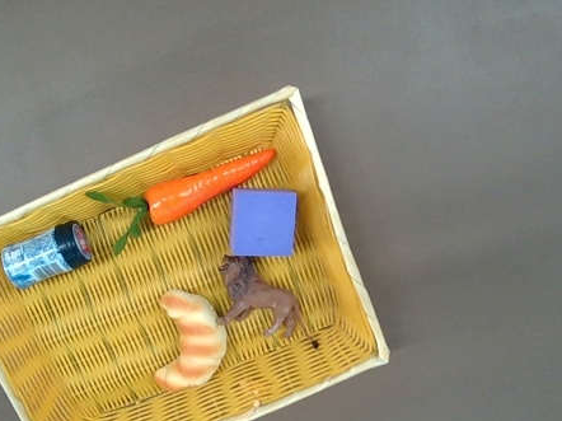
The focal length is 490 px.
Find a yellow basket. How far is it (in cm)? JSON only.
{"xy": [76, 344], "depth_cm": 56.1}
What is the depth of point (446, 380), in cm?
57.3
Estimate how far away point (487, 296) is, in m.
0.55
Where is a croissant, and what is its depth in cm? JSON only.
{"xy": [204, 340], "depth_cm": 52.6}
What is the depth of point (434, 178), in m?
0.53
